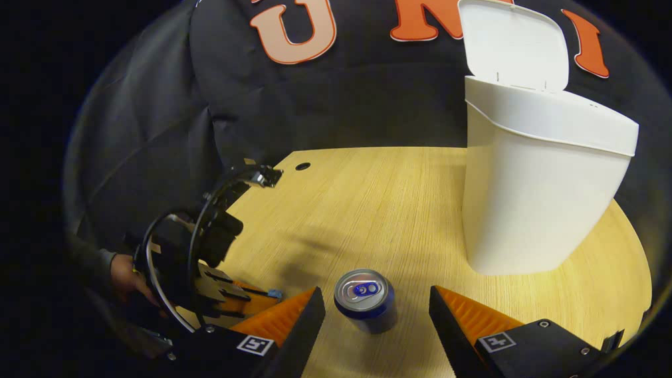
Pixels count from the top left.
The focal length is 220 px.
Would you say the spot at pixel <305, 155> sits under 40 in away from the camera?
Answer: yep
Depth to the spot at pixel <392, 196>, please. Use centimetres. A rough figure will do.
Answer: about 43 cm
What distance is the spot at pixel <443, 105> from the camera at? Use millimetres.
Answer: about 431 mm
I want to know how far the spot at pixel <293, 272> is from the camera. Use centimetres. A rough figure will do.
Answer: about 33 cm
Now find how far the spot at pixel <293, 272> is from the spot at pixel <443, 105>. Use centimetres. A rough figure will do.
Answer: about 52 cm
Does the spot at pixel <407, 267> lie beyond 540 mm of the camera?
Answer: nope
